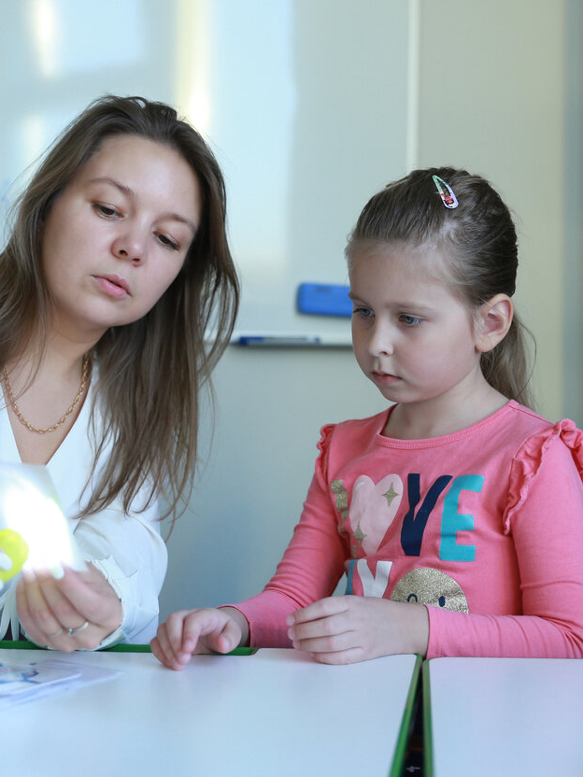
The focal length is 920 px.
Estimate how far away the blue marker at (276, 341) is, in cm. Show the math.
Opposite edges: (231, 341), (321, 340)
True span across the line of sight ≈ 18.4 cm
Apparent span = sqrt((321 - 231)^2 + (341 - 340)^2) = 90 px
Distance = focal length * true span / apparent span = 920 * 18.4 / 90 = 188.1 cm
